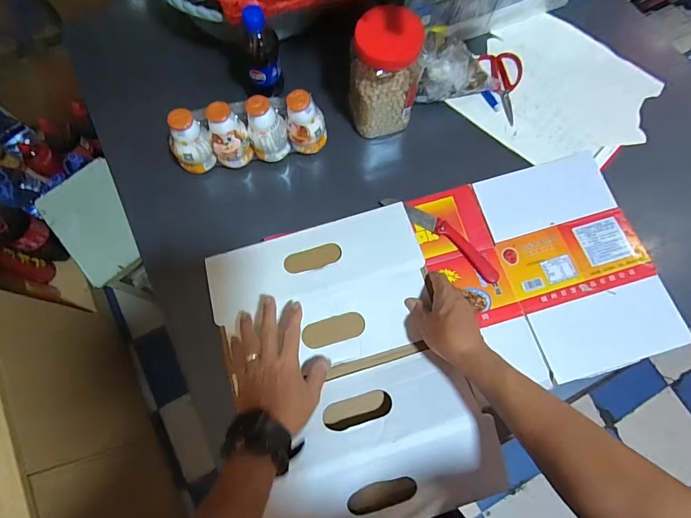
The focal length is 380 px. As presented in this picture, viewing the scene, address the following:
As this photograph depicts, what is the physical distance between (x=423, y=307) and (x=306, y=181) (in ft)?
0.987

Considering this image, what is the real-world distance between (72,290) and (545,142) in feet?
4.656

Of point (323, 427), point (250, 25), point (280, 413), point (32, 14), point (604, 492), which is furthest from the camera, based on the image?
point (32, 14)

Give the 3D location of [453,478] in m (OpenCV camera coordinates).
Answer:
(0.130, 0.265, 0.463)

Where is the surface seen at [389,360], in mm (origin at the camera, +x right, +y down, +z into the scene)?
(60, 138, 517)

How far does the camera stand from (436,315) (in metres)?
0.467

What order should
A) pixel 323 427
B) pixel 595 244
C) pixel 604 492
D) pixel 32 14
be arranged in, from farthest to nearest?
pixel 32 14 > pixel 595 244 > pixel 323 427 > pixel 604 492

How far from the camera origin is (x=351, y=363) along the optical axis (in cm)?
51.4

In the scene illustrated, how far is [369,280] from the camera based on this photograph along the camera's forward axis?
542mm

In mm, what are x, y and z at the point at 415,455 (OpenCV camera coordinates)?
(82, 234, 456)

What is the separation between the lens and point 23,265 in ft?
3.557

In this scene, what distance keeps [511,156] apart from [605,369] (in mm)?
356

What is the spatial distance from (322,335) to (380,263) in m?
0.130

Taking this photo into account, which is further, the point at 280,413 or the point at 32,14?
the point at 32,14

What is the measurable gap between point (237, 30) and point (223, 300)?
392 mm

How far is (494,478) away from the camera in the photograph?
1.503ft

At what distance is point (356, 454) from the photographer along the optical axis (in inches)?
18.00

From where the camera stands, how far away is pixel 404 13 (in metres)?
0.512

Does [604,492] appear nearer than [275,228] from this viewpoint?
Yes

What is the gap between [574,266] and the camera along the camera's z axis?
572 mm

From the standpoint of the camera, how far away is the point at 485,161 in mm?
679

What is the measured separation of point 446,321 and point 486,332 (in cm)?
12.3

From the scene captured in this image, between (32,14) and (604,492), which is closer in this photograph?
(604,492)
